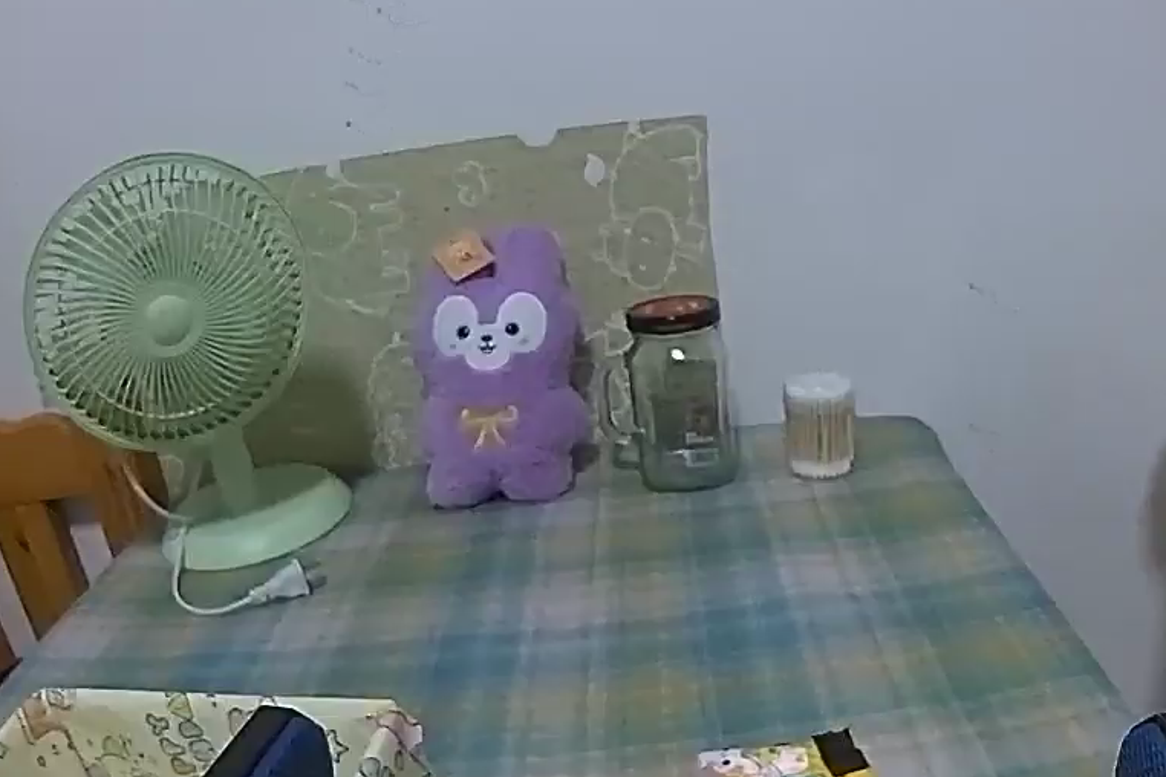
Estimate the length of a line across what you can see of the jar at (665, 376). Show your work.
Physical size ≈ 15.2 cm
Edges: (656, 297), (680, 489)
Size in the image = √((680 - 656)² + (489 - 297)²) = 193 px
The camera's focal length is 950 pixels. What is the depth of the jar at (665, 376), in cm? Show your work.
Depth = focal length · physical size / size in the image = 950 · 15.2 / 193 = 74.8 cm
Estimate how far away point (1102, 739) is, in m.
0.43
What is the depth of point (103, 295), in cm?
54.4
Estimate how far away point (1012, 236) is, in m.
0.82
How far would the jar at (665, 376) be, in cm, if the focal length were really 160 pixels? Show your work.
Depth = focal length · physical size / size in the image = 160 · 15.2 / 193 = 12.6 cm
